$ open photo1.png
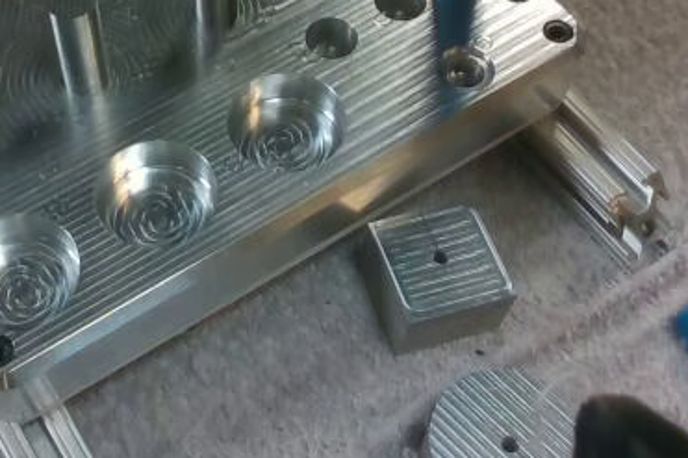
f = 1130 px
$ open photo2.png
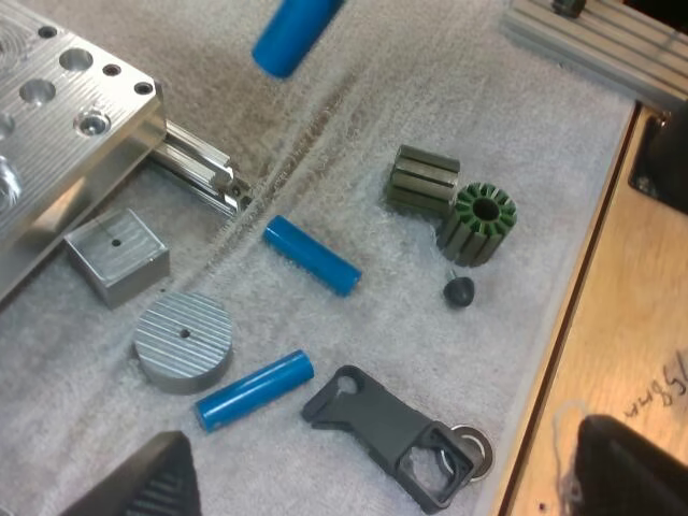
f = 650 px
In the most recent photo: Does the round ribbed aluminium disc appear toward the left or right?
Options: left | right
left
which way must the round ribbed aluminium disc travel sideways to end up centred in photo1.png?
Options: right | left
left
